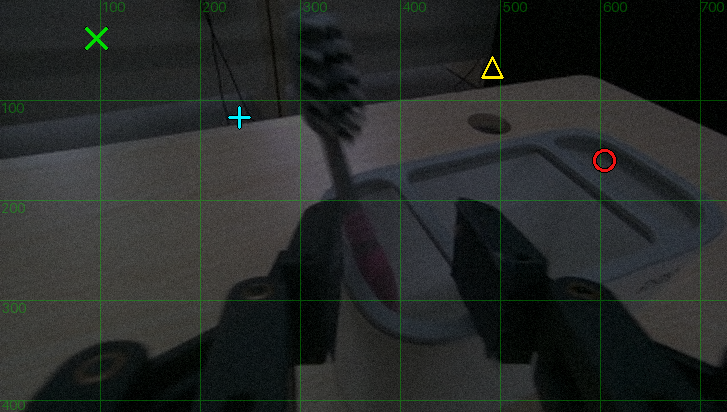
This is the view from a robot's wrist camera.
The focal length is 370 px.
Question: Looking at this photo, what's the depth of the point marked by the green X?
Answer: 43.3 in

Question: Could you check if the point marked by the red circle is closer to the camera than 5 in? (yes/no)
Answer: no

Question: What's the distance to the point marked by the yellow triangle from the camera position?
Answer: 56.0 in

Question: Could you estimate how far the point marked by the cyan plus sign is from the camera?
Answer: 57.6 in

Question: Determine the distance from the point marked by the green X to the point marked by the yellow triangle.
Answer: 52.4 in

